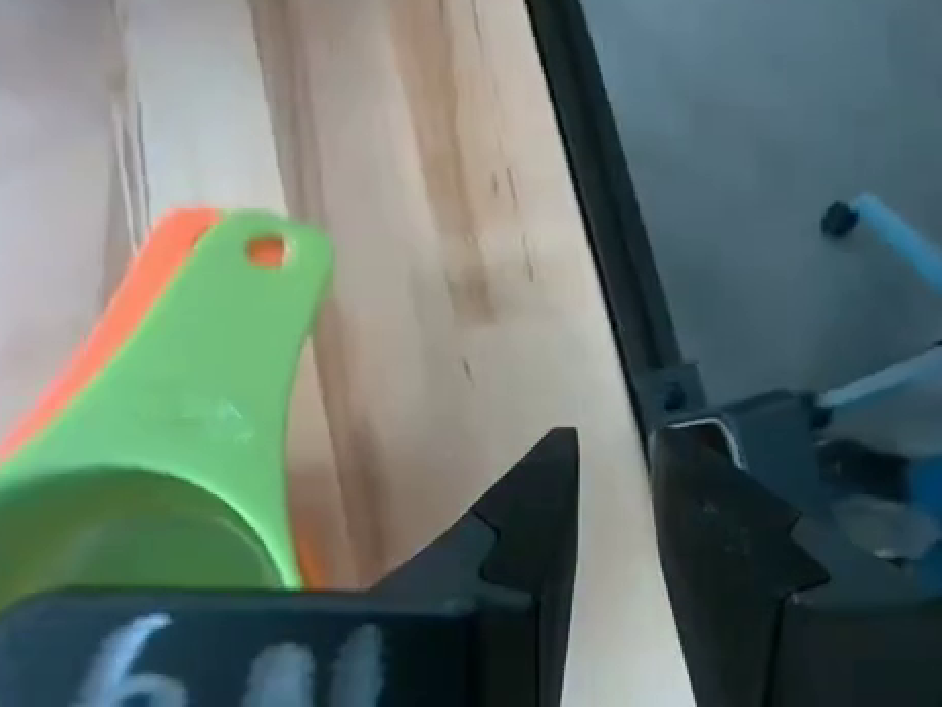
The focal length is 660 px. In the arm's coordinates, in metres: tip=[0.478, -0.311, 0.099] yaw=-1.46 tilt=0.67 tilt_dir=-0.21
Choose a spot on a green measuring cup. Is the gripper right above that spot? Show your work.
Green measuring cup: pixel (133, 501)
Spot straight below the gripper: (517, 497)
Offset right in the picture ~ -0.091 m
Offset up in the picture ~ -0.005 m
Picture right, in the arm's axes = (cos(yaw), sin(yaw)) = (cos(-1.46), sin(-1.46)) = (0.111, -0.994)
Picture up, in the arm's axes = (-sin(yaw), cos(yaw)) = (0.994, 0.111)
Move = offset right * picture right + offset up * picture up = -0.091 * (0.111, -0.994) + (-0.005) * (0.994, 0.111) = (-0.015, 0.090) m
Target = tip + move = (0.478, -0.311) + (-0.015, 0.090) = (0.463, -0.221) m
Length of the move = sqrt((-0.015)**2 + 0.090**2) = 0.091 m
Lined up (within 0.02 m)? 0.091 >= 0.02, so no
